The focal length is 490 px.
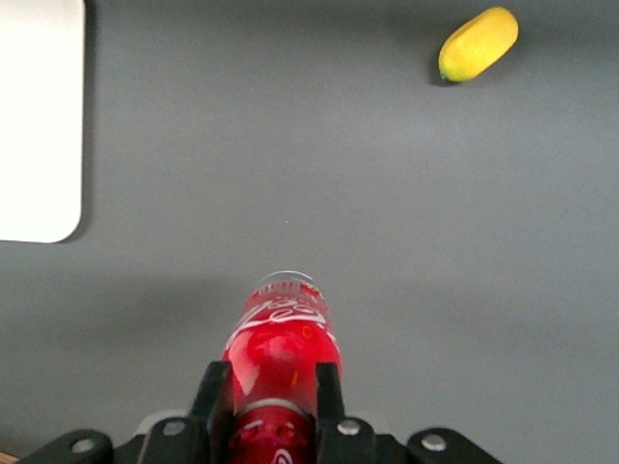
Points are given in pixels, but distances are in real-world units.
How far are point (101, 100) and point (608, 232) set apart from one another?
1.840 feet

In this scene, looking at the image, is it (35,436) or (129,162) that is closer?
(129,162)

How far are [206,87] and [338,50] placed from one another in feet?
0.455

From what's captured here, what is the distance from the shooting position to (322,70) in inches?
19.63

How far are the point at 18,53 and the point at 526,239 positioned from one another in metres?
0.561

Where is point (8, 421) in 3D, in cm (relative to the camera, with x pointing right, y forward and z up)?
(-32.9, 53.1, -20.7)

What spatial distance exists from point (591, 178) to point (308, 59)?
1.092ft

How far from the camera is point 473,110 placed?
51.8 centimetres

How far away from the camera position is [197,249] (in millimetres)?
517

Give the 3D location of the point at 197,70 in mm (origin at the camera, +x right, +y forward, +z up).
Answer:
(-113, 489, 162)

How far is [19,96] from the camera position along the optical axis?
47.7 cm

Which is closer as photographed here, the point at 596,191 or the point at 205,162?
the point at 205,162

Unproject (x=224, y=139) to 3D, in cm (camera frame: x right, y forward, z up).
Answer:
(-8.7, 50.2, 9.5)

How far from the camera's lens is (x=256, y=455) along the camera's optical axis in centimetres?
13.2

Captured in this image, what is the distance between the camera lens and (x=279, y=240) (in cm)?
52.3

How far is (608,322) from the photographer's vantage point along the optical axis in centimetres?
57.0

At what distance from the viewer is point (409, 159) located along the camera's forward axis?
20.49 inches

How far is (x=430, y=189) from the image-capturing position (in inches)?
20.77

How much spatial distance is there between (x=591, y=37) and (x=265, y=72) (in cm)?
34.5

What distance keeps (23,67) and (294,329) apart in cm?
44.1

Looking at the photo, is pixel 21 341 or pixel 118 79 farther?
pixel 21 341
